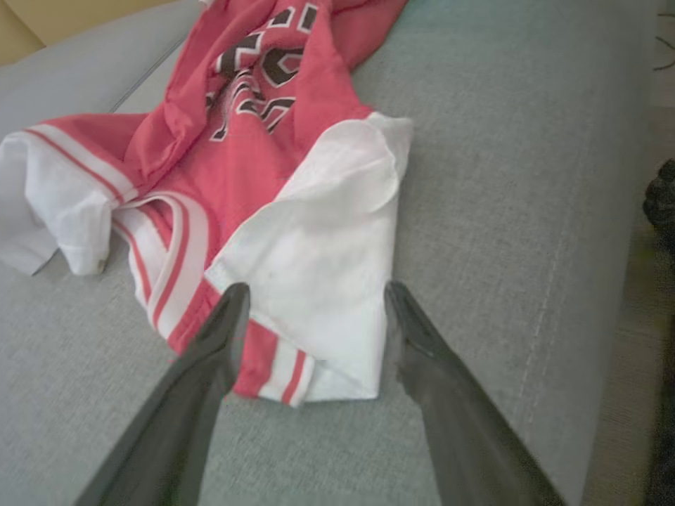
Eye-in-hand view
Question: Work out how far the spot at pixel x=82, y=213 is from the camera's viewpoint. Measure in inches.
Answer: 7.9

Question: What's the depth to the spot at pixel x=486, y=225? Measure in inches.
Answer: 6.3

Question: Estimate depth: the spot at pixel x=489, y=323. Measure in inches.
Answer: 5.5

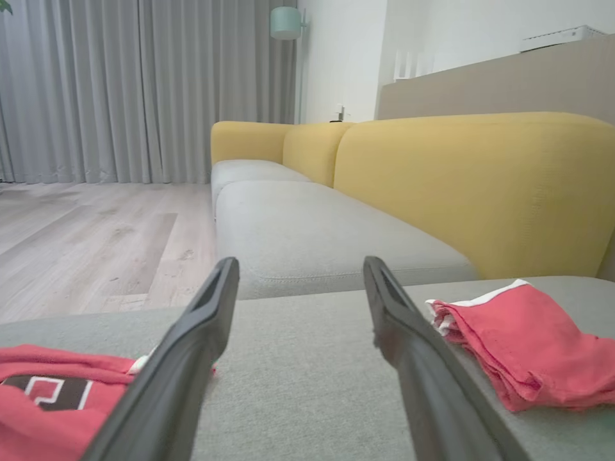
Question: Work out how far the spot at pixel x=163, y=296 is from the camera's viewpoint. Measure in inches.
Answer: 44.5

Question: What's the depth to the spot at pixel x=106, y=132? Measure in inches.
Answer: 122.5

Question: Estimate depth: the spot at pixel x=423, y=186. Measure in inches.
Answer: 39.2

